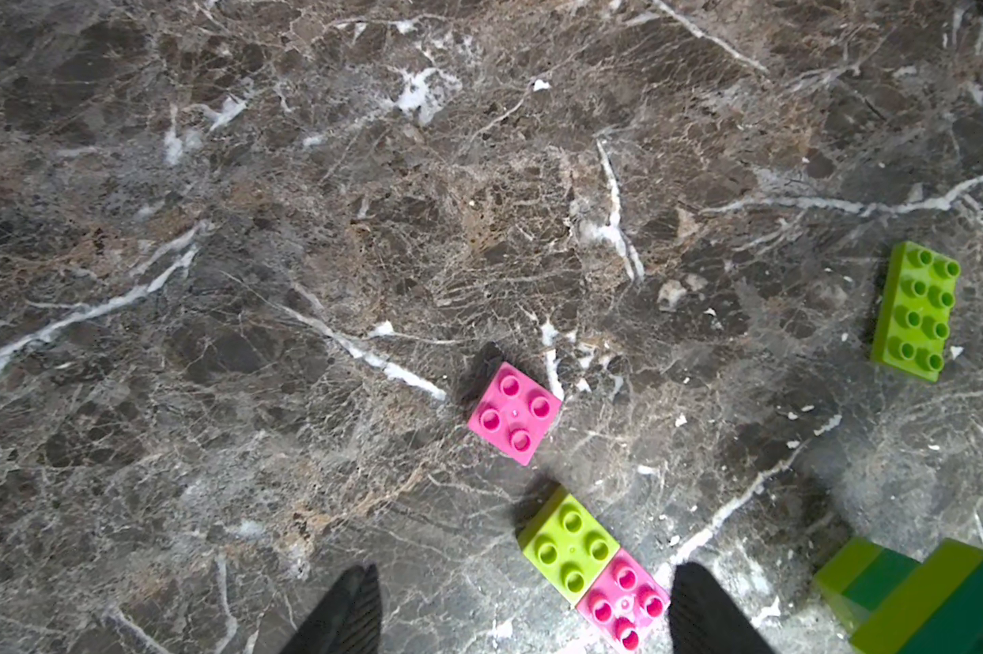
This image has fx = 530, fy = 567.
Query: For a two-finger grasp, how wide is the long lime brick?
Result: Approx. 3.8 centimeters.
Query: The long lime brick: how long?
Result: Approx. 6.3 centimeters.
